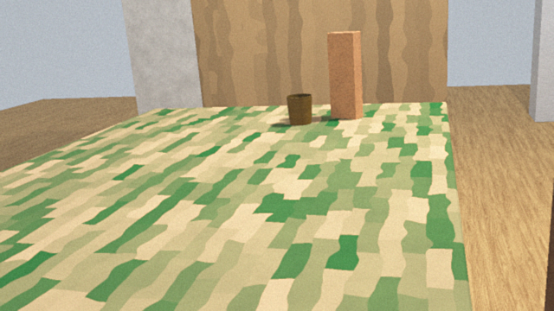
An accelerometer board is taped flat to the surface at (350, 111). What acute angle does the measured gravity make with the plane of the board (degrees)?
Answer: 0
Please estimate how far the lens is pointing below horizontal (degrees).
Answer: 16
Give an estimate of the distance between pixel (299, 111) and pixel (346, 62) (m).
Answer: 0.14
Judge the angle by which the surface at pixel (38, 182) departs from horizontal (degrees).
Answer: 0
